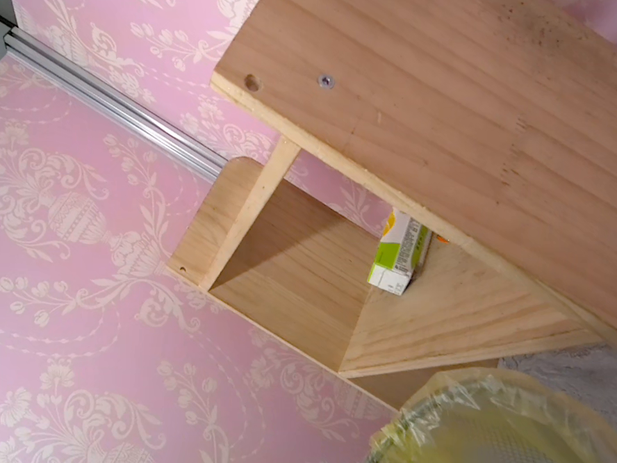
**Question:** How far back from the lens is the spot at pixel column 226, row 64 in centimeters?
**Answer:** 26.4 cm.

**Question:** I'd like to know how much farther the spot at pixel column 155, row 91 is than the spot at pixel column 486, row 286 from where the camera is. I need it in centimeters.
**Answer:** 33.5 cm.

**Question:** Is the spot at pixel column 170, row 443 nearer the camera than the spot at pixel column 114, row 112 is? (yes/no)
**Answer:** Yes.

